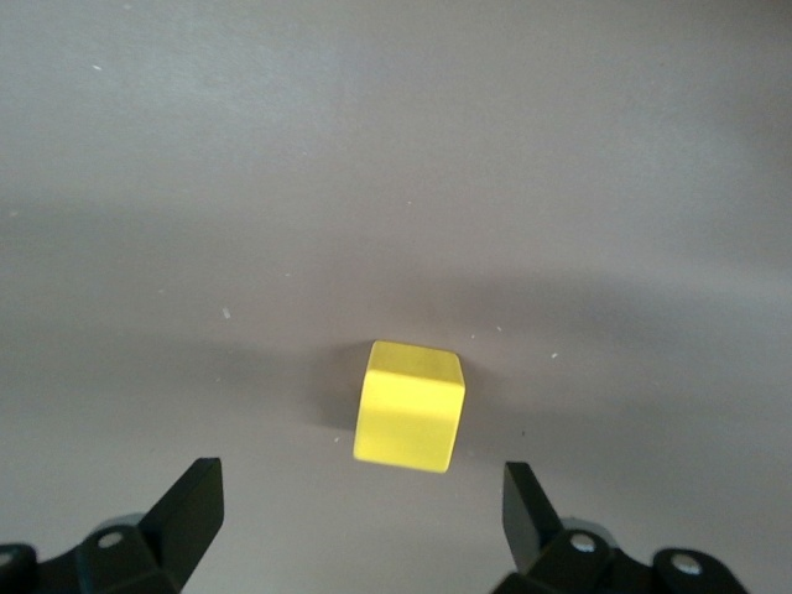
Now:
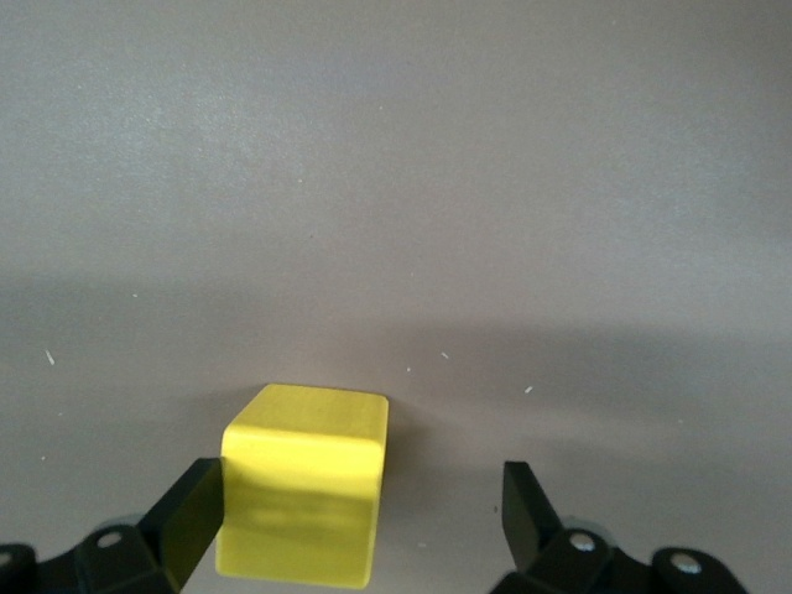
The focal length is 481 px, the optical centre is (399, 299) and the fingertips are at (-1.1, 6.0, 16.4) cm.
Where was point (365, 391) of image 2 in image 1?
[443, 349]
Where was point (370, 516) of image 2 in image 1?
[452, 431]
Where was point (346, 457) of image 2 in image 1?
[441, 394]
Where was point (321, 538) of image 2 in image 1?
[419, 442]
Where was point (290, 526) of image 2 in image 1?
[401, 433]
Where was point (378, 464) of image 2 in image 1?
[461, 399]
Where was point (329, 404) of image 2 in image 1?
[423, 357]
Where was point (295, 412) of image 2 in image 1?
[404, 362]
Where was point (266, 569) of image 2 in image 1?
[384, 458]
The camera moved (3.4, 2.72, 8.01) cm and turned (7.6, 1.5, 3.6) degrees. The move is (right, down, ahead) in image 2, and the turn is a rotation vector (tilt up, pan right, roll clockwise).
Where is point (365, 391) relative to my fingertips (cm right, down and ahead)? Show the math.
Same point in image 1: (443, 349)
Lens distortion: small
Corrected for the turn = (443, 349) rotated by (-7.6, -1.5, -3.6) degrees = (436, 412)
Shift in x = 436 − 365 = 71 px
Pixels from centre = 436 − 399 = 37 px
Depth = (focal length × move right − pixels from centre × move ahead) ÷ shift = (481 × 3.4 − 37 × 8.01) ÷ 71 = (1635.4 − 296.37) ÷ 71 = 1339.03 ÷ 71 = 18.9 cm
Right of the camera = (x − centre x) × depth ÷ focal length = (365 − 399) × 18.9 ÷ 481 = -1.3 cm
Down from the camera = (y − centre y) × depth ÷ focal length = (391 − 299) × 18.9 ÷ 481 = 3.6 cm
Offset = (right, down, depth) − fingertips = (-1.3, 3.6, 18.9) − (-1.1, 6.0, 16.4) = (-0.2, -2.4, 2.5) cm
Between the fingers? no
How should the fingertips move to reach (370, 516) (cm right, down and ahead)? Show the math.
Same point in image 1: (452, 431)
Lens distortion: small
Corrected for the turn = (452, 431) rotated by (-7.6, -1.5, -3.6) degrees = (452, 499)
Shift in x = 452 − 370 = 82 px
Pixels from centre = 452 − 399 = 53 px
Depth = (focal length × move right − pixels from centre × move ahead) ÷ shift = (481 × 3.4 − 53 × 8.01) ÷ 82 = (1635.4 − 424.53) ÷ 82 = 1210.87 ÷ 82 = 14.8 cm
Right of the camera = (x − centre x) × depth ÷ focal length = (370 − 399) × 14.8 ÷ 481 = -0.9 cm
Down from the camera = (y − centre y) × depth ÷ focal length = (516 − 299) × 14.8 ÷ 481 = 6.7 cm
Offset = (right, down, depth) − fingertips = (-0.9, 6.7, 14.8) − (-1.1, 6.0, 16.4) = (0.2, 0.7, -1.6) cm
Between the fingers? yes
